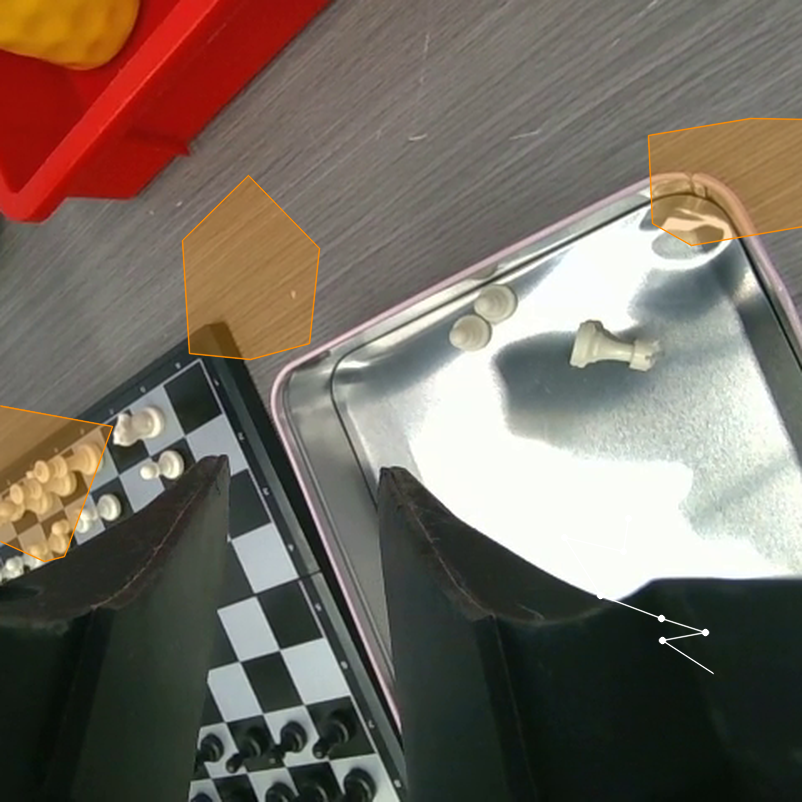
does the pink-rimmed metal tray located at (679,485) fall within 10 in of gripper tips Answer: yes
